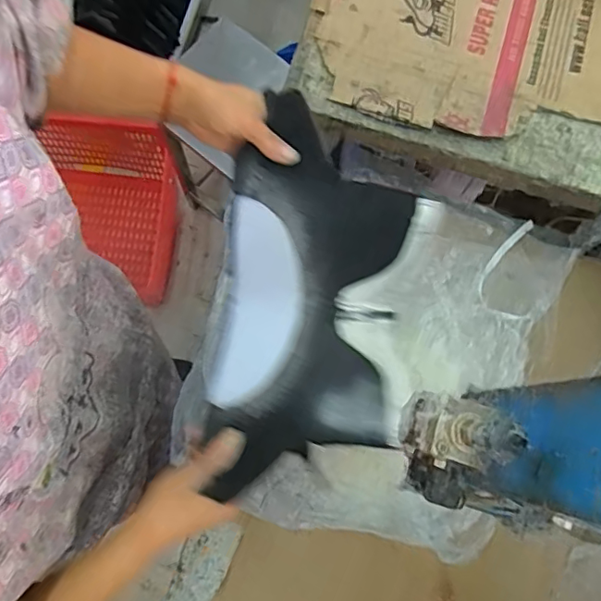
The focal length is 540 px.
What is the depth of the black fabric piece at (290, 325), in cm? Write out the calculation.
Edges: (269, 90), (222, 503)
Actual size ≈ 37.0 cm
Size in pixels = √((269 - 222)² + (503 - 90)²) = 416 px
Depth = focal length · actual size / size in pixels = 540 · 37.0 / 416 = 48.0 cm
